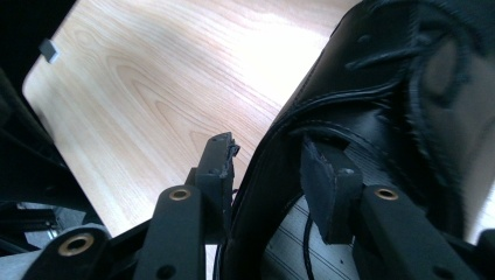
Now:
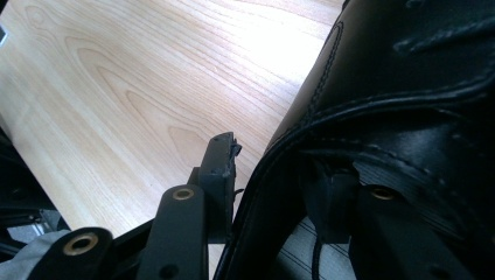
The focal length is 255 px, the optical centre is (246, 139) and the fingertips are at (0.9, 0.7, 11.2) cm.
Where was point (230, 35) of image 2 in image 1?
[246, 57]
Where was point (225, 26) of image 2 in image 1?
[242, 50]
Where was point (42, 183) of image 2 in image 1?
[77, 177]
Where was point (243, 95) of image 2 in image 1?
[254, 106]
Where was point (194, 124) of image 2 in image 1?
[212, 129]
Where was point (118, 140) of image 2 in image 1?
[146, 142]
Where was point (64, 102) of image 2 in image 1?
[103, 109]
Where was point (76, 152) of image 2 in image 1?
[109, 151]
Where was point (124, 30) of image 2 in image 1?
[157, 52]
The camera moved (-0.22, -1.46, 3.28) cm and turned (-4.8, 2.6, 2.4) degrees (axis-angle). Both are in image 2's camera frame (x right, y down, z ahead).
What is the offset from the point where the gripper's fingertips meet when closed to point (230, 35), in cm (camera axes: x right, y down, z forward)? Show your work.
In image 1: (246, 57)
Lens distortion: small
Corrected for the turn = (246, 57) rotated by (4.8, -2.6, -2.4) degrees = (230, 33)
Disparity in y = 33 - 35 = -2 px, too small to triangulate
Depth by eye ≈ 18.8 cm
Right of the camera = (x - centre x) · depth / focal length = (230 - 246) · 18.8 / 255 = -1.2 cm
Down from the camera = (y - centre y) · depth / focal length = (35 - 139) · 18.8 / 255 = -7.7 cm
Offset = (right, down, depth) - fingertips = (-1.2, -7.7, 18.8) - (0.9, 0.7, 11.2) = (-2.1, -8.4, 7.6) cm
If I closed now, would that point be between the fingertips? no
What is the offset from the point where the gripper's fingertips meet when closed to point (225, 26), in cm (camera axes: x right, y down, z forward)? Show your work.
In image 1: (242, 50)
Lens distortion: small
Corrected for the turn = (242, 50) rotated by (4.8, -2.6, -2.4) degrees = (226, 26)
Disparity in x = 226 - 225 = 1 px, too small to triangulate
Depth by eye ≈ 19.1 cm
Right of the camera = (x - centre x) · depth / focal length = (225 - 246) · 19.1 / 255 = -1.6 cm
Down from the camera = (y - centre y) · depth / focal length = (26 - 139) · 19.1 / 255 = -8.5 cm
Offset = (right, down, depth) - fingertips = (-1.6, -8.5, 19.1) - (0.9, 0.7, 11.2) = (-2.5, -9.2, 7.9) cm
If I closed now, would that point be between the fingertips? no
